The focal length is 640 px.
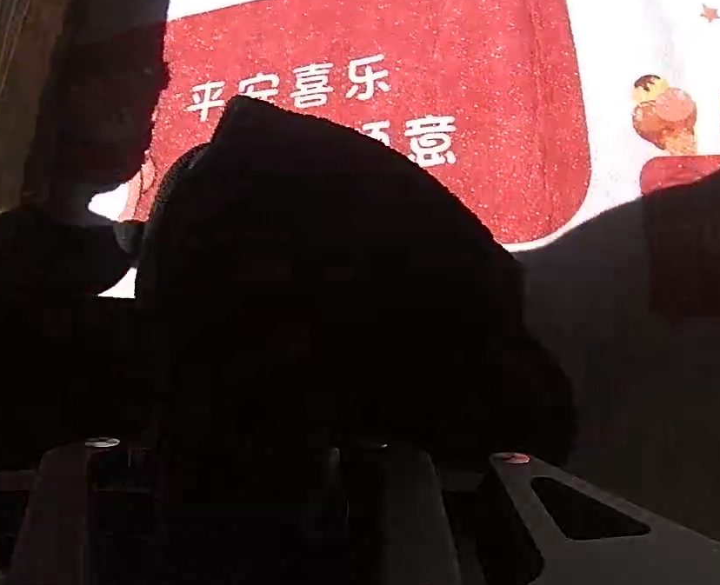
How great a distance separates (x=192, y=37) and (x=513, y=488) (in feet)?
1.429

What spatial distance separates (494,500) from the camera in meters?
0.088

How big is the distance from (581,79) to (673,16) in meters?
0.079

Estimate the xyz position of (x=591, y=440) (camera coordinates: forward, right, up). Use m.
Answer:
(0.300, 0.116, -0.072)

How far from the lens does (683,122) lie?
0.321m

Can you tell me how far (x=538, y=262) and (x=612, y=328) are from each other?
0.052 m

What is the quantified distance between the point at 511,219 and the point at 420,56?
119mm

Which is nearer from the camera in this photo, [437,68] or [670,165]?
[670,165]

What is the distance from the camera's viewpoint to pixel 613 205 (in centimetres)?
32.4

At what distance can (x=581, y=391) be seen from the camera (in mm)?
308

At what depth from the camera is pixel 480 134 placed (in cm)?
35.6

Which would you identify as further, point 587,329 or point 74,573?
point 587,329

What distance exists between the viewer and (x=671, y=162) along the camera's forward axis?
12.55 inches

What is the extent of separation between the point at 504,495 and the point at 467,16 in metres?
0.355

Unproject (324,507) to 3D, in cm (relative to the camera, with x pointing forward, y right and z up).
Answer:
(9.5, -0.5, -3.2)

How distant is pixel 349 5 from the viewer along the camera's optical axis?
1.323 ft

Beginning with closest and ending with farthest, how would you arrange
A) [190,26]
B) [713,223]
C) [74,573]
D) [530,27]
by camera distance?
[74,573], [713,223], [530,27], [190,26]

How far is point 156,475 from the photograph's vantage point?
0.096m

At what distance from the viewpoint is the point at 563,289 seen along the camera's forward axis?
1.061 ft

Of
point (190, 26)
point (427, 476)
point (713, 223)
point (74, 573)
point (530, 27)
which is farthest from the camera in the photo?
point (190, 26)

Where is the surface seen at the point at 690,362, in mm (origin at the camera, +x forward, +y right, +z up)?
(293, 167, -36)

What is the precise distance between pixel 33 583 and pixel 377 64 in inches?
14.71

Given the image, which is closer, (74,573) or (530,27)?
(74,573)
